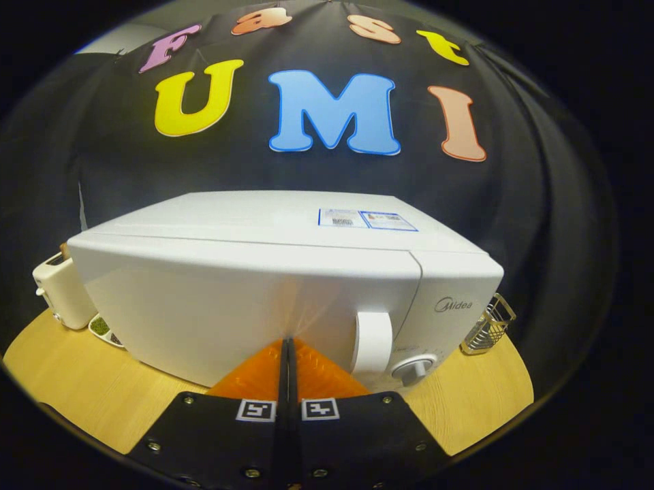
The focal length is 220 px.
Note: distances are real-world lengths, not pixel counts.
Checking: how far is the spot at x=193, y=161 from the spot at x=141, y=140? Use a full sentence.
The distance of the spot at x=193, y=161 from the spot at x=141, y=140 is about 24.6 cm.

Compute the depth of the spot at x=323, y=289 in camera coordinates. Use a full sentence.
In camera coordinates, the spot at x=323, y=289 has a depth of 11.8 cm.

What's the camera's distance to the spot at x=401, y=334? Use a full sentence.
The camera is separated from the spot at x=401, y=334 by 13.6 cm.

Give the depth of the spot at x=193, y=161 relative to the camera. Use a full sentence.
The spot at x=193, y=161 appears at a camera distance of 51.0 cm.

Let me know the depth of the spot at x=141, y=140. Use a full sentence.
The range from the camera to the spot at x=141, y=140 is 45.0 cm.

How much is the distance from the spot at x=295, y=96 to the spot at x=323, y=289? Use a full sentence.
Measured point to point, the spot at x=295, y=96 and the spot at x=323, y=289 are 59.3 cm apart.

